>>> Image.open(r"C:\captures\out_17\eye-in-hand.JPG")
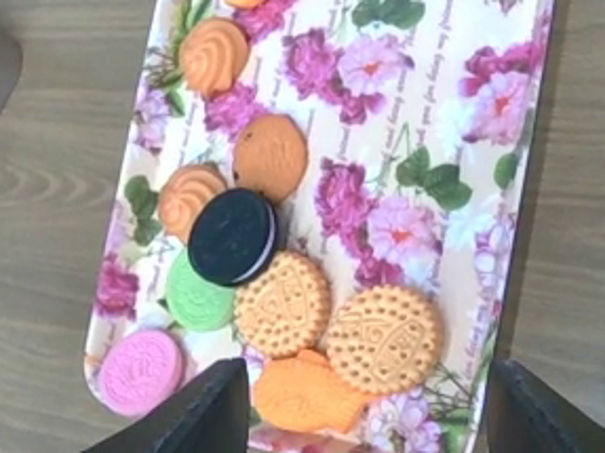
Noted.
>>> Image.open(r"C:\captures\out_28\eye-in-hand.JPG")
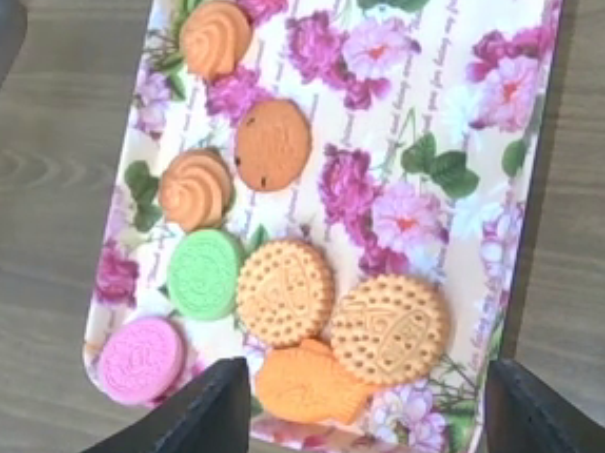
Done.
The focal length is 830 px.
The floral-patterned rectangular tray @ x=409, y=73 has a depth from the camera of 36.6 centimetres.
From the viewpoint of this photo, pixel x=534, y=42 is 33.9 centimetres away.
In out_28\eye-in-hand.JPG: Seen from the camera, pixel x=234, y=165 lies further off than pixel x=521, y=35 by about 5.8 centimetres.
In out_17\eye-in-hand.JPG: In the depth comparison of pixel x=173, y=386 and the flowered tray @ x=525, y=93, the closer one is the flowered tray @ x=525, y=93.
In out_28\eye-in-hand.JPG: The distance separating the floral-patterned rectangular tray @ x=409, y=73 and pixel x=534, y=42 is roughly 5.6 centimetres.
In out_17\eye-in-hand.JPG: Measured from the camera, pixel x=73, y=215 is 47.5 centimetres away.
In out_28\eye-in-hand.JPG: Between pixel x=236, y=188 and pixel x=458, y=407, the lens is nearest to pixel x=458, y=407.
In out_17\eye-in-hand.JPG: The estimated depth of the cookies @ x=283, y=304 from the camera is 37.0 centimetres.
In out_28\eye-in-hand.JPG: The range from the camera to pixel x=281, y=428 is 35.7 centimetres.
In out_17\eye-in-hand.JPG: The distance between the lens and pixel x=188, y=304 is 40.4 centimetres.
